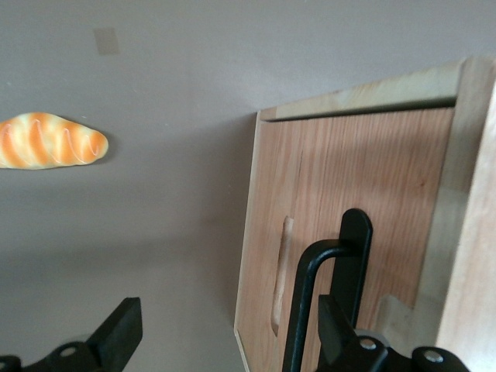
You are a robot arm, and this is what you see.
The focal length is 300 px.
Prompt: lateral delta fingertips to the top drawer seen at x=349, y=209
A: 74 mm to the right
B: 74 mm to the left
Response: A

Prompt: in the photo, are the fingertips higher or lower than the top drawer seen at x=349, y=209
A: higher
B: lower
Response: B

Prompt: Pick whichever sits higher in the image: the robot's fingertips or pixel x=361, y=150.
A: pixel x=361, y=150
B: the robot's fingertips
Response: A

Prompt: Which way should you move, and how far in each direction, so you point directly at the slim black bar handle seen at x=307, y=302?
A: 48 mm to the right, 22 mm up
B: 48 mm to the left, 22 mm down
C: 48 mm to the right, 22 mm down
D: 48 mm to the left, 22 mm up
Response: C

